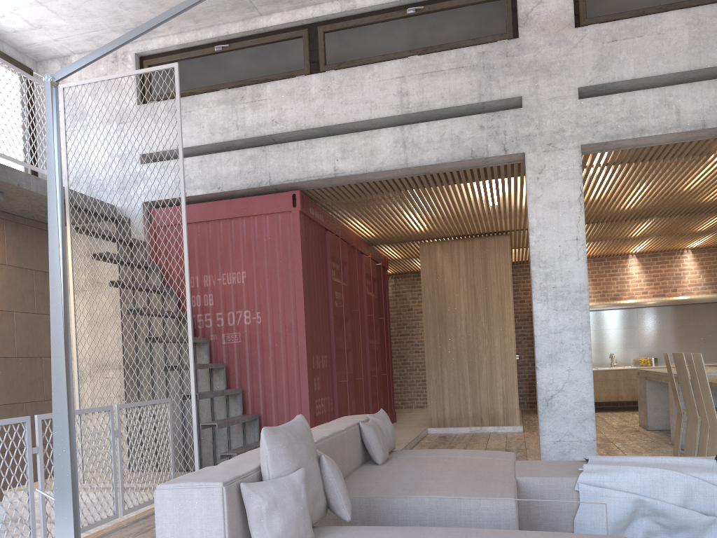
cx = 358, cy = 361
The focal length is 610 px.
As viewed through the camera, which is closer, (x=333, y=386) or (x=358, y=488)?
(x=358, y=488)

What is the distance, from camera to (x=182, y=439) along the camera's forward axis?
7082mm

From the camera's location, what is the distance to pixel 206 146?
7.03 m

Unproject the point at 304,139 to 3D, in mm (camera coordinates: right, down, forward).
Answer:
(-616, -2517, 6972)

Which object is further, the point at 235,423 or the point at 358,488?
the point at 235,423

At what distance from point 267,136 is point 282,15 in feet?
4.27

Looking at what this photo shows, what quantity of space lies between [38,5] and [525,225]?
691 centimetres

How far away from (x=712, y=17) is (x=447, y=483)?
510 cm

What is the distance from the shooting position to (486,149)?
6185 mm

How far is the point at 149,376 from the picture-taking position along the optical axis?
7.17m

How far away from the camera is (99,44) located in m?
7.18

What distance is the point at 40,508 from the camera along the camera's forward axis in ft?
14.1

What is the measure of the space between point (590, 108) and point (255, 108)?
3517mm

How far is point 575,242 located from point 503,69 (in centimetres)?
188

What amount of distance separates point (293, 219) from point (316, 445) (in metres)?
3.77

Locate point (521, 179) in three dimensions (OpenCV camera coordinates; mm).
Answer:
(1870, -2088, 7053)

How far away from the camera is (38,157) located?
7.45 m

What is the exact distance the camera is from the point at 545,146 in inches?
238

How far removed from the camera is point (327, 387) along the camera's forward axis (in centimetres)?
757

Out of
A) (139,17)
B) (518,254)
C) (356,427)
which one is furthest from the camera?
(518,254)

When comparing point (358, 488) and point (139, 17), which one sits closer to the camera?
point (358, 488)

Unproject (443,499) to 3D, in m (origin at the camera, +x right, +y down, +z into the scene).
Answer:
(0.50, 0.81, 3.60)

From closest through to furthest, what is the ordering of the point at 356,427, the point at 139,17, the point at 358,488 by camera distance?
the point at 358,488 < the point at 356,427 < the point at 139,17
